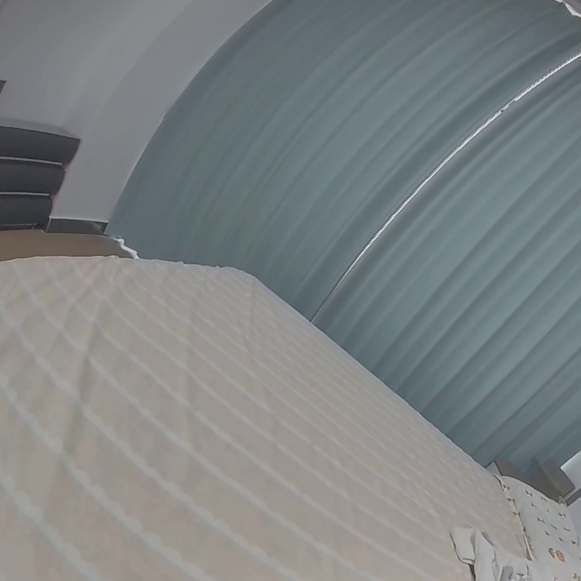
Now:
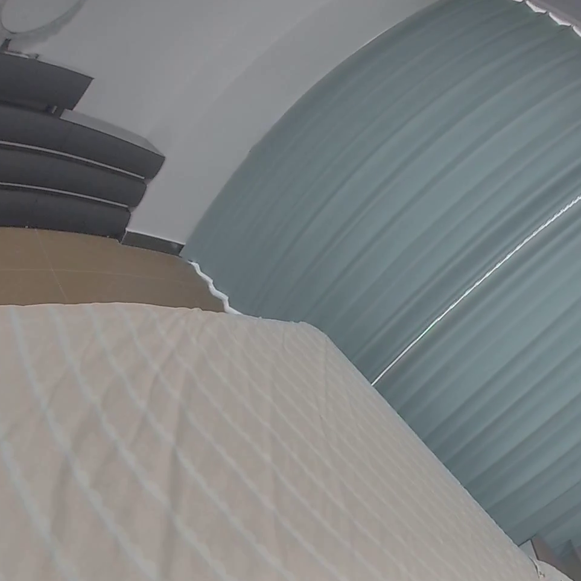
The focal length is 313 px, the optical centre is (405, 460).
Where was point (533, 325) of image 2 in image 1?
[464, 241]
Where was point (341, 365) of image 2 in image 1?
[271, 302]
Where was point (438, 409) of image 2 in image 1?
[382, 338]
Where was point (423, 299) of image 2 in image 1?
[350, 230]
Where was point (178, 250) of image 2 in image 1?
[102, 228]
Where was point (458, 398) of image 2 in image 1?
[399, 324]
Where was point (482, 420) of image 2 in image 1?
[427, 344]
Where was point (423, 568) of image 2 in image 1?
[363, 466]
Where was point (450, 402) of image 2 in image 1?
[392, 330]
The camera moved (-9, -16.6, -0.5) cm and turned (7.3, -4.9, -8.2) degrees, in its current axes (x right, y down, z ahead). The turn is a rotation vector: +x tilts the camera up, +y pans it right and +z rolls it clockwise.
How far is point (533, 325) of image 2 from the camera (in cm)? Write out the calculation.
In image 1: (464, 241)
Lens distortion: too large to triangulate
Estimated depth ≈ 143.8 cm
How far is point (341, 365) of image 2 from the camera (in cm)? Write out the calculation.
In image 1: (271, 302)
Lens distortion: too large to triangulate
Estimated depth ≈ 125.2 cm
